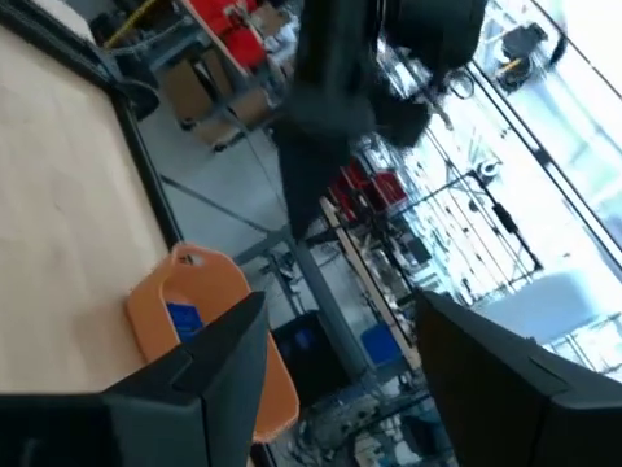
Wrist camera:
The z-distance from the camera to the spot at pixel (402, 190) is 3.35 metres.
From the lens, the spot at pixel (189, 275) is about 0.49 metres away.
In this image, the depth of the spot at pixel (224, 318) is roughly 0.09 metres.
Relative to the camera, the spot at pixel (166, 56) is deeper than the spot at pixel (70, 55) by 2.45 metres.
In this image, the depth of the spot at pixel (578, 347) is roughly 3.23 metres.
